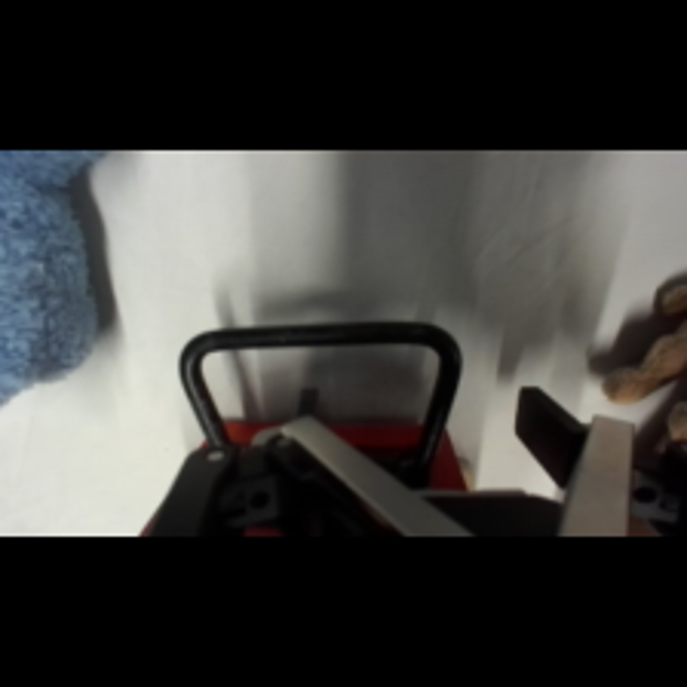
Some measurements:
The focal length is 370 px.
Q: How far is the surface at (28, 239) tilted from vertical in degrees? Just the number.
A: 17
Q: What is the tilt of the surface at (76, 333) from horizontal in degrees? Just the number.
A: 88
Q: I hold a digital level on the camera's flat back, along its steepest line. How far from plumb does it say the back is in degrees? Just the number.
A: 67
